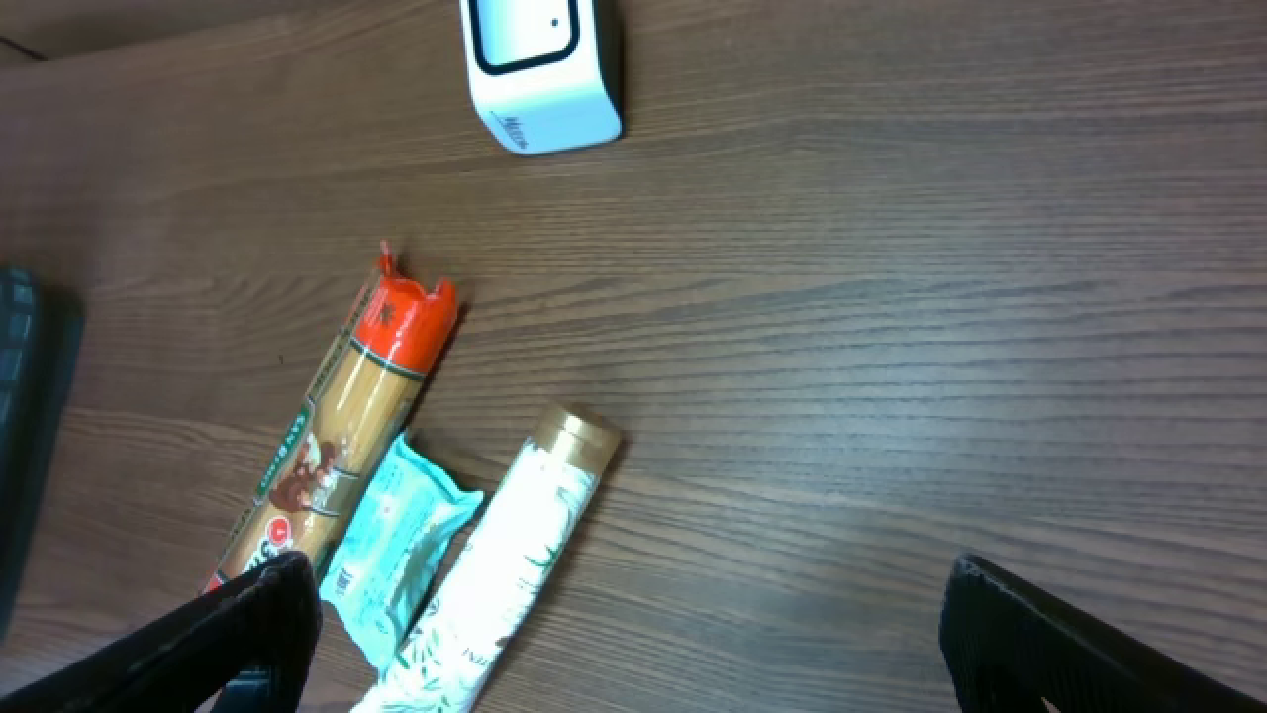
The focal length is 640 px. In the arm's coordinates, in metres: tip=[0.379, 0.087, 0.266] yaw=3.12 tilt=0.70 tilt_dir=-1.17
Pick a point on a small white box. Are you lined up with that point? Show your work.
Small white box: at (543, 42)
Where the gripper would land if lowered vertically: (795, 514)
Offset right in the picture: about -0.130 m
Offset up in the picture: about 0.276 m
Picture right, in the arm's axes = (cos(yaw), sin(yaw)) = (cos(3.12), sin(3.12)) = (-1.000, 0.022)
Picture up, in the arm's axes = (-sin(yaw), cos(yaw)) = (-0.022, -1.000)
Move = offset right * picture right + offset up * picture up = -0.130 * (-1.000, 0.022) + 0.276 * (-0.022, -1.000) = (0.124, -0.279) m
Goal = tip + move = (0.379, 0.087) + (0.124, -0.279) = (0.503, -0.192) m
Length of the move = sqrt(0.124^2 + (-0.279)^2) = 0.305 m
Lined up (within 0.02 m)? 0.305 >= 0.02, so no
